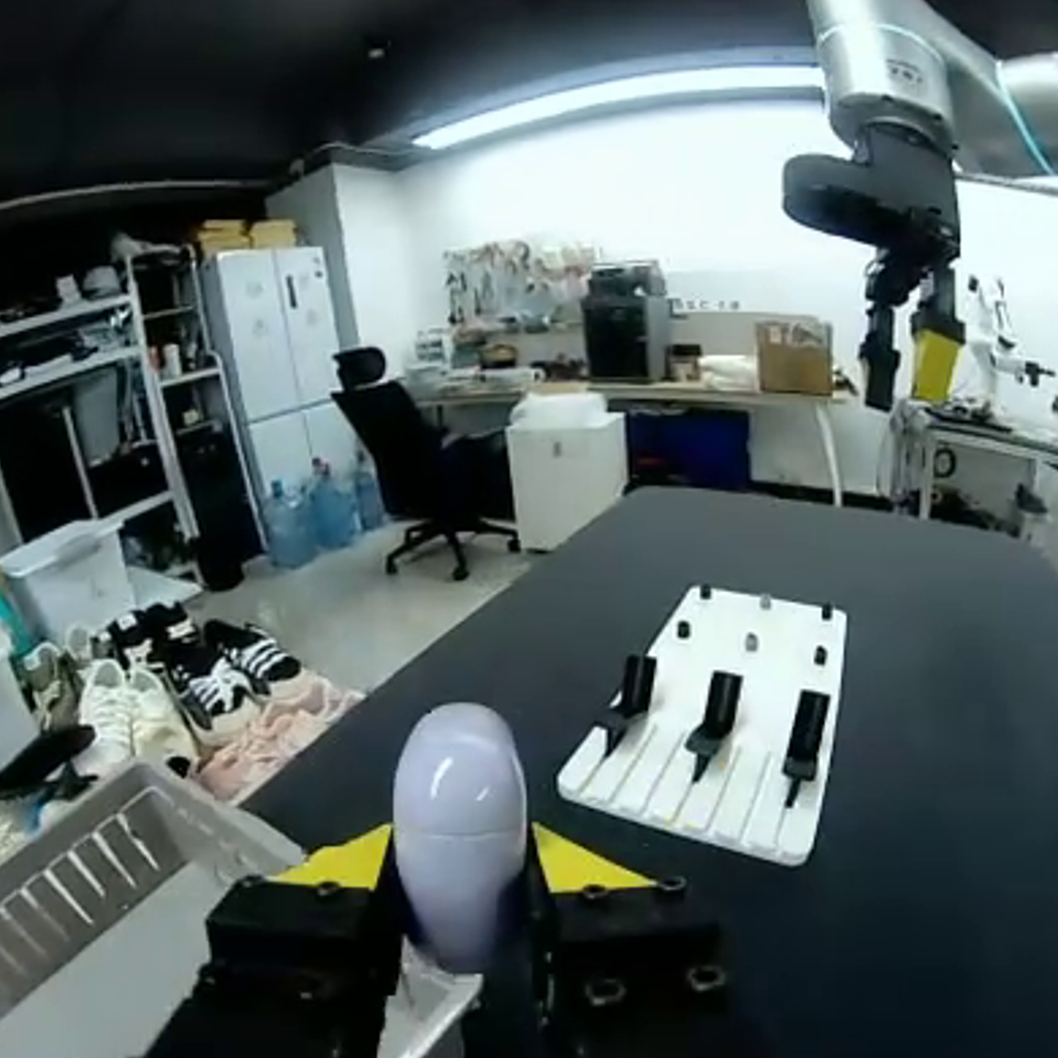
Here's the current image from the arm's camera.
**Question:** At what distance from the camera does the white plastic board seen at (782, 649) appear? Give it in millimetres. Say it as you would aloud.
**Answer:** four hundred twenty millimetres

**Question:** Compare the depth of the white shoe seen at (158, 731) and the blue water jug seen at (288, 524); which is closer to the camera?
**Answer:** the white shoe

